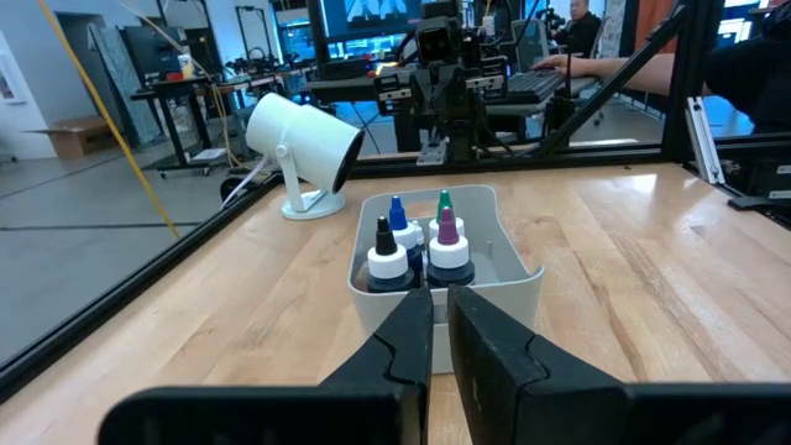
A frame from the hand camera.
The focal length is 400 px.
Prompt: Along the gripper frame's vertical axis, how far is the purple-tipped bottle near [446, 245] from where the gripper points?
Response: 55mm down

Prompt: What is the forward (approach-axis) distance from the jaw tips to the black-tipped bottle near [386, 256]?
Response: about 164mm

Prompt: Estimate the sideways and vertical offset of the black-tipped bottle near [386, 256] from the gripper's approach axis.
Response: 20mm left / 62mm down

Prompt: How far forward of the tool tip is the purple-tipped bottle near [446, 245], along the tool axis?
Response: about 168mm

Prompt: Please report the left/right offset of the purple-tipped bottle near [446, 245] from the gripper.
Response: 24mm right

